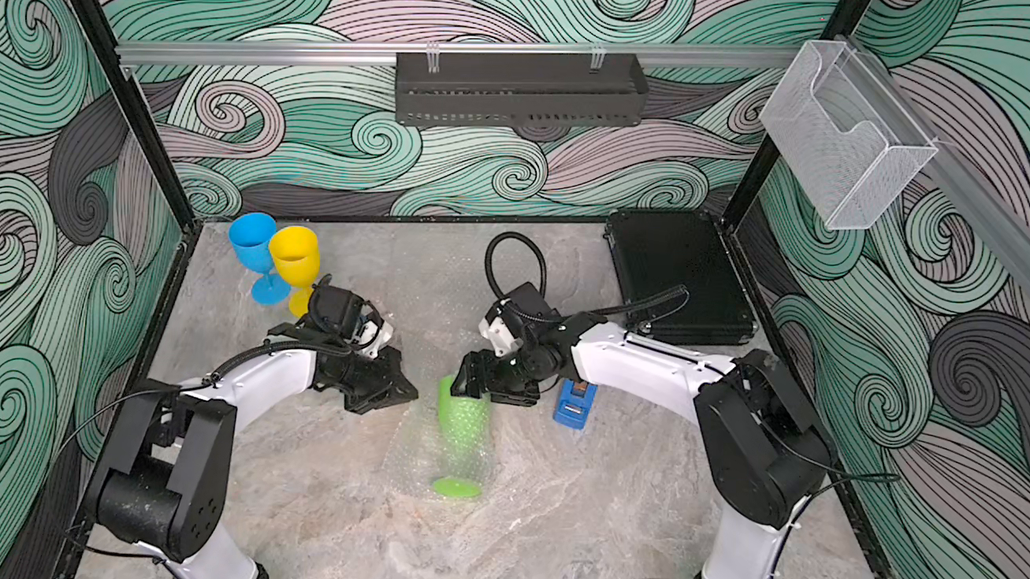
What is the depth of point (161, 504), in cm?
45.9
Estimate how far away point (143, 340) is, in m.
1.100
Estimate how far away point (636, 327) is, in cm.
101.5
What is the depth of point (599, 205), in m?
1.255
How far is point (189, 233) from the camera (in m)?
1.266
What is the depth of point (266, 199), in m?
1.246
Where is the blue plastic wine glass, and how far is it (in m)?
(249, 232), 0.992 m
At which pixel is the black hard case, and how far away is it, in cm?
(680, 284), 63.2 cm
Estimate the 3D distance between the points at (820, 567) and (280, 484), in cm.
78.2
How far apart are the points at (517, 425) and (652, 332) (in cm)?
28.9
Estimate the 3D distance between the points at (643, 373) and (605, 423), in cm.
39.0
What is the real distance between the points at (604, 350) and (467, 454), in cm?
31.3
